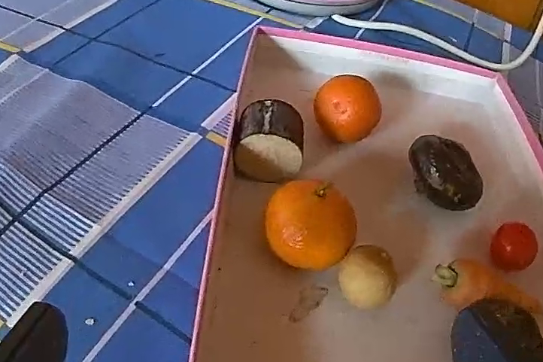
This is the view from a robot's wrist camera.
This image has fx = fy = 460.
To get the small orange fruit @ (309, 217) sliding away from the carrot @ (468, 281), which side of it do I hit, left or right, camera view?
Right.
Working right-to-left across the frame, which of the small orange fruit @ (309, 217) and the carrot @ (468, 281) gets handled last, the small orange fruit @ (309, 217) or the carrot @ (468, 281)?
The small orange fruit.
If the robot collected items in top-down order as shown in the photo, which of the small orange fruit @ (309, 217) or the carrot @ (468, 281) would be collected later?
The carrot.
